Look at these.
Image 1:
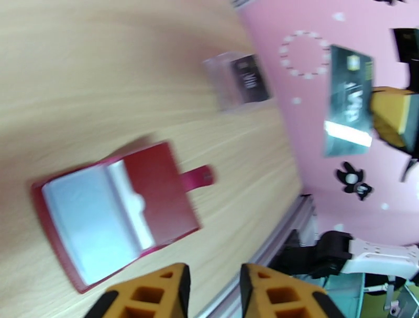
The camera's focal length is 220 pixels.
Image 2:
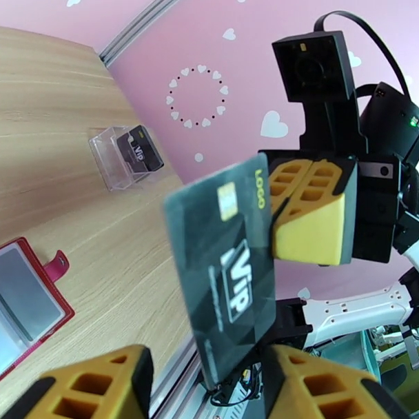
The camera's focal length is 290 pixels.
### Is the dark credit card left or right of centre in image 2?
left

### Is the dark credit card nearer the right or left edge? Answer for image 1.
right

